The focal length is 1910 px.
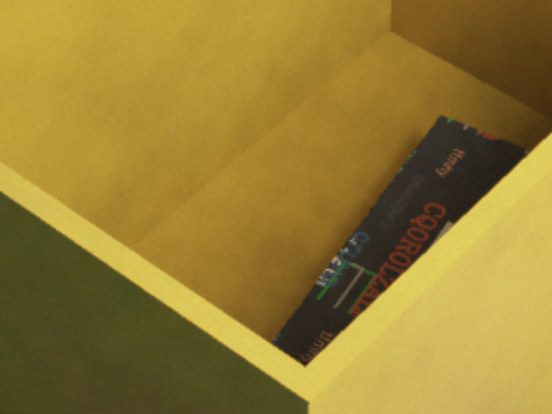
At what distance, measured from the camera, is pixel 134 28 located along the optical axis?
0.633 m

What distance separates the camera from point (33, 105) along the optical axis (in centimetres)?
60.9

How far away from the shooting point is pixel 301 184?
2.381 feet

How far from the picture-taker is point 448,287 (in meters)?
0.418

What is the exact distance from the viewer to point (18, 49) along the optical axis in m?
0.587
